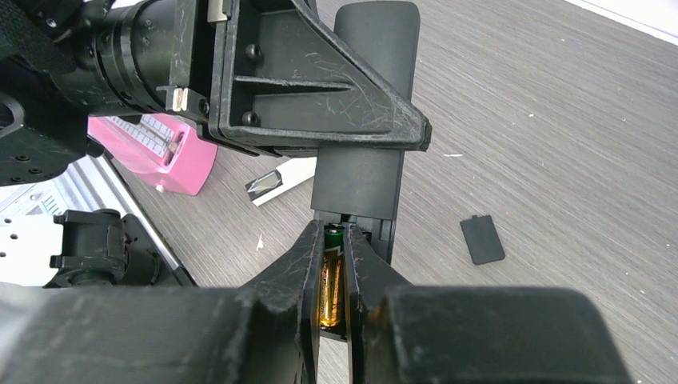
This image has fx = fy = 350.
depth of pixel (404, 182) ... 18.6 in
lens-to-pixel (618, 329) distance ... 14.2 in
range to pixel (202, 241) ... 19.6 in
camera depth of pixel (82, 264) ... 14.0 in
